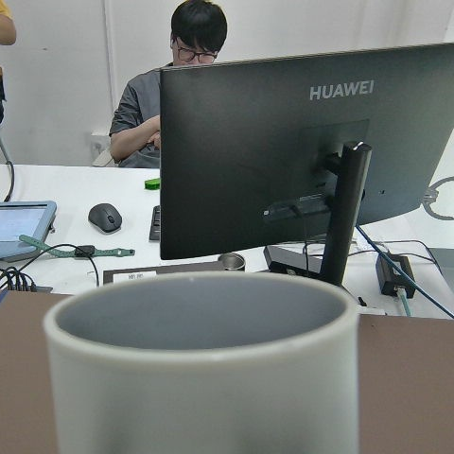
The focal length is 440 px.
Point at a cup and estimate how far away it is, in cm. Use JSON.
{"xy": [209, 361], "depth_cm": 10.7}
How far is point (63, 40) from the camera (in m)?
2.365
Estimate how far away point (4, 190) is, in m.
1.255
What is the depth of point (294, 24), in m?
2.134
